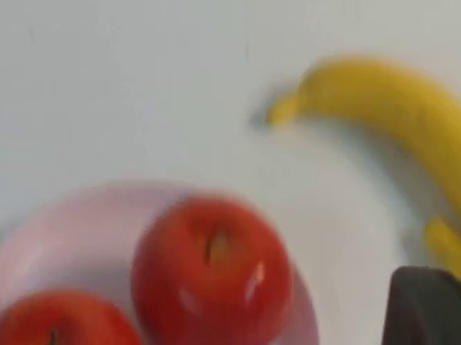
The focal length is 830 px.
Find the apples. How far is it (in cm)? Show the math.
Position in the image: (211, 281)
Edges: (142, 323), (279, 241)
Apparent span = sqrt((279 - 142)**2 + (323 - 241)**2) = 160 px
True span ~ 7.7 cm
Distance from the camera = focal length * true span / apparent span = 830 * 7.7 / 160 = 39.9 cm
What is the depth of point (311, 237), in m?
0.483
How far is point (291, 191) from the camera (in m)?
0.504
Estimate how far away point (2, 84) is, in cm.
56.5
